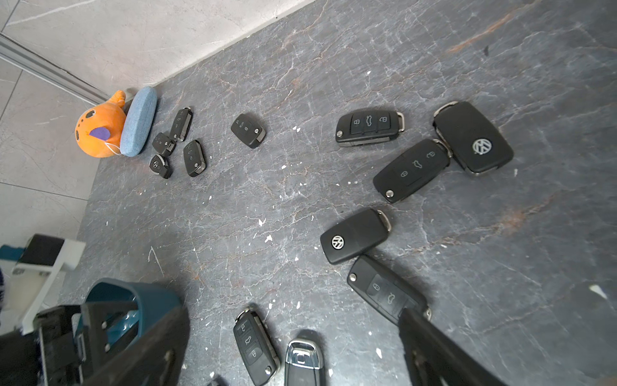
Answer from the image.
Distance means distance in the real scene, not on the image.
What is the distance between the point at x=174, y=166 and the point at x=104, y=128, measured point to point?
It's about 207 millimetres.
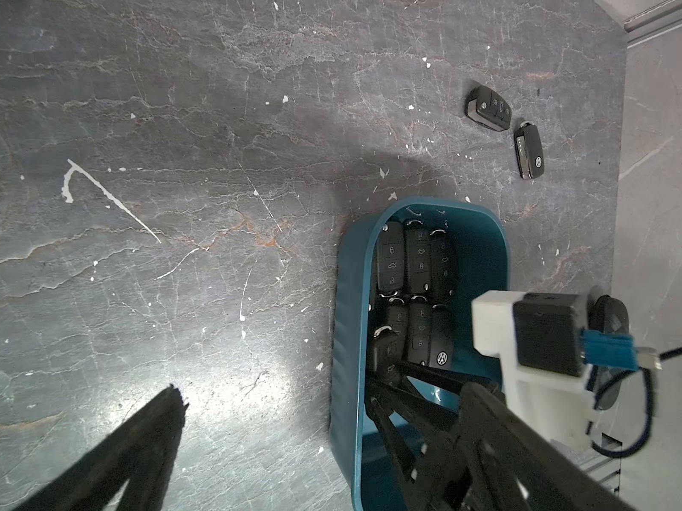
What is the distance between the point at x=514, y=333 and the point at x=54, y=175, measured point to point?
It's about 286 millimetres.
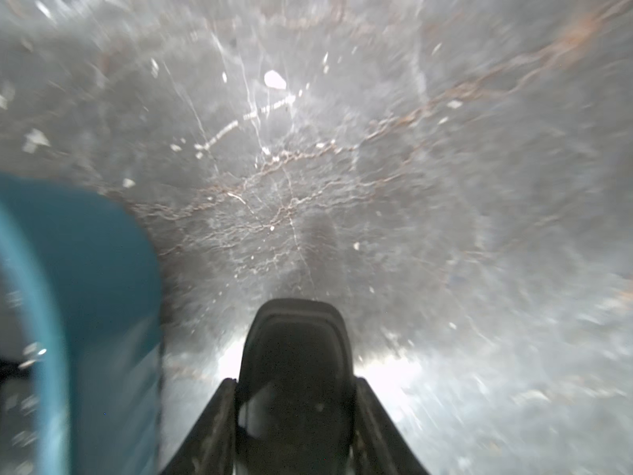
What is the distance between the point at x=546, y=440 and the point at x=334, y=19, measured point to point?
It's about 197 millimetres.
